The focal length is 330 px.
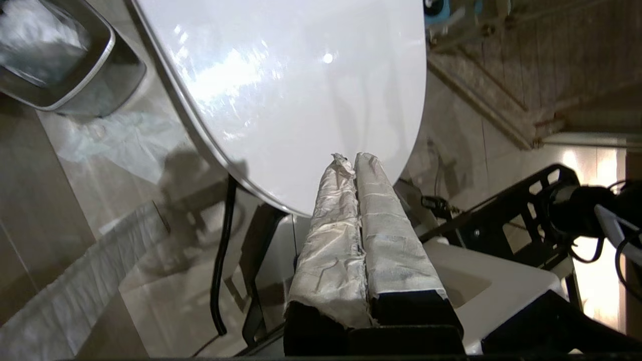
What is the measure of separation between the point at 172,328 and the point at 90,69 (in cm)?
71.4

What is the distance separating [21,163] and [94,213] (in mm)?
216

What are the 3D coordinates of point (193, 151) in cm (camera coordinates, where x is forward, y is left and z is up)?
(85.2, 33.0, 8.5)

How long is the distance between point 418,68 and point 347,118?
15.0cm

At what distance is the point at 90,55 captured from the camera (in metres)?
0.503

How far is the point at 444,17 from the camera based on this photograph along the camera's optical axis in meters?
0.831

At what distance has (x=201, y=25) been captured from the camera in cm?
40.1

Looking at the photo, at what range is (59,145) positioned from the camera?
0.752 metres

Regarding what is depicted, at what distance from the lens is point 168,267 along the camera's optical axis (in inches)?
34.66

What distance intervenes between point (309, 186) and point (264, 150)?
8.5cm

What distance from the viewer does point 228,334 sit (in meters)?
0.973

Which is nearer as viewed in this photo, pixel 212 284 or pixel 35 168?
pixel 35 168

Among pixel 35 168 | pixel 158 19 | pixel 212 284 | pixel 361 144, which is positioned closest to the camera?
pixel 158 19

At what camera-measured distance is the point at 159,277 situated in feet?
2.870

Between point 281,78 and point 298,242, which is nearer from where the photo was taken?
point 281,78

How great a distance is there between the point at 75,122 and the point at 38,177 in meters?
0.165

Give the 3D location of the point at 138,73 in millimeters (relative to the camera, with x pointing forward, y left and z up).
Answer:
(756, 422, 257)

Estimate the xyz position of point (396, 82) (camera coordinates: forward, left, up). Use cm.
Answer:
(50.8, -12.1, 15.9)

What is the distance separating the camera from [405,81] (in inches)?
20.20

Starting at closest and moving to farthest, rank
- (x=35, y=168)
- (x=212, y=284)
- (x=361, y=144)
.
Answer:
(x=361, y=144) → (x=35, y=168) → (x=212, y=284)

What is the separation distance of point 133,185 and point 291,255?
0.447 m

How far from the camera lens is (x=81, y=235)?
0.742 meters

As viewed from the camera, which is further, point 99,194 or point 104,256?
point 99,194
